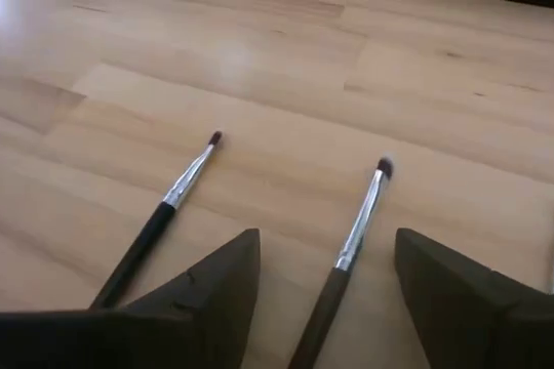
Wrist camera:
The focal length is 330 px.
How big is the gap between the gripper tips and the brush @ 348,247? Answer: Close to 0.005 metres.
